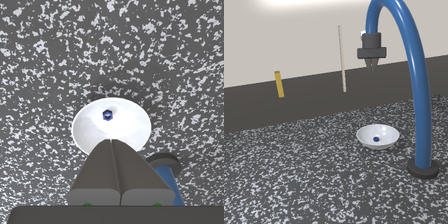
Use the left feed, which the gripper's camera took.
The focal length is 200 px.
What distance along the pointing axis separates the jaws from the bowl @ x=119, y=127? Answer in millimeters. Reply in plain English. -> The bowl @ x=119, y=127 lies ahead of the gripper tips, along the gripper axis, by 231 mm.
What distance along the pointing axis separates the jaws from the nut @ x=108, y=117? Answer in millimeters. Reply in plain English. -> The nut @ x=108, y=117 lies ahead of the gripper tips, along the gripper axis, by 225 mm.
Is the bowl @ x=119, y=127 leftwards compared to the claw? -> no
